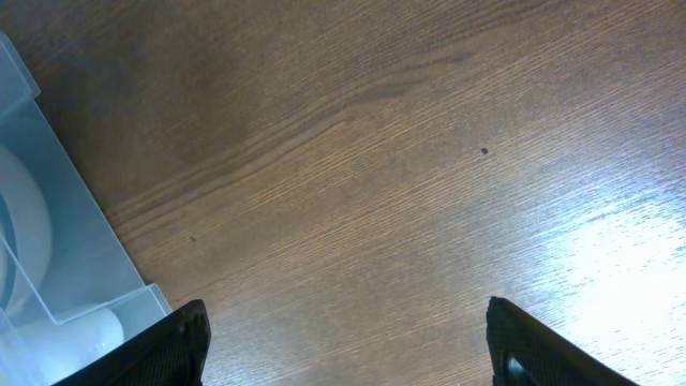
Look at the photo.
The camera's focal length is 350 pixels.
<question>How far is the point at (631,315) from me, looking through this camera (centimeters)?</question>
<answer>26.3 centimeters</answer>
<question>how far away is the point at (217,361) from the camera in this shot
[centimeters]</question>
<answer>32.6 centimeters</answer>
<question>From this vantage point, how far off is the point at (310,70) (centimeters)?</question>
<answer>27.9 centimeters</answer>
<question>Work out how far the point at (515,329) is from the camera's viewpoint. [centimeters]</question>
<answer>7.7 centimeters</answer>
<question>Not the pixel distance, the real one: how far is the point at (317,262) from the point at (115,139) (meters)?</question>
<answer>0.215 meters</answer>
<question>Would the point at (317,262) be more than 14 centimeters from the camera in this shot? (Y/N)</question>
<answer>Y</answer>
